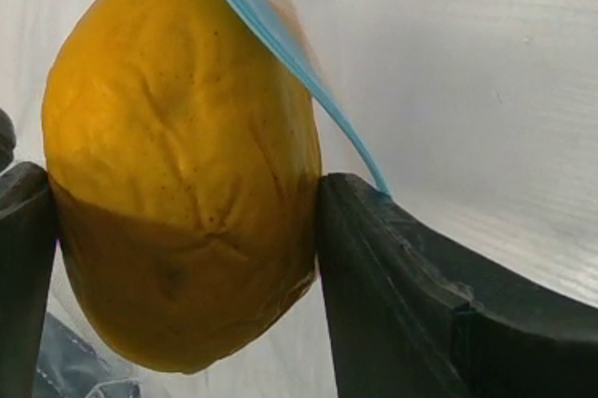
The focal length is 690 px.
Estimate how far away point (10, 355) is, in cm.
11.1
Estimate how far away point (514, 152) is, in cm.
28.6
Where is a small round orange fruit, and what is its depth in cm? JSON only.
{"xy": [183, 160], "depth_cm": 12.1}
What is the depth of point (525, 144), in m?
0.28
